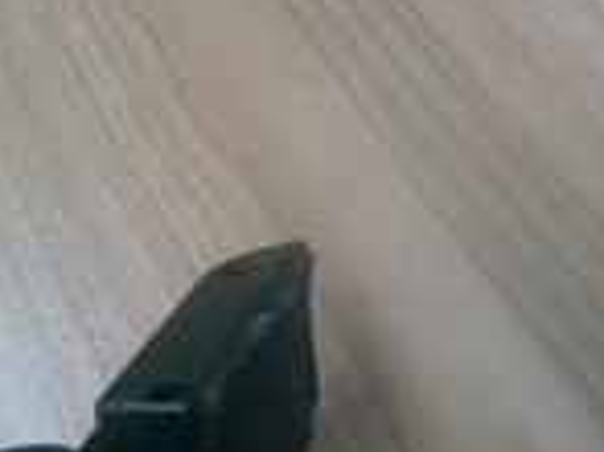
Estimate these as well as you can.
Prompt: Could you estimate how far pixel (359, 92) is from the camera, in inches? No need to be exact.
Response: 5 in

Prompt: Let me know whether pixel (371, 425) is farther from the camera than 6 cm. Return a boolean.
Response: True

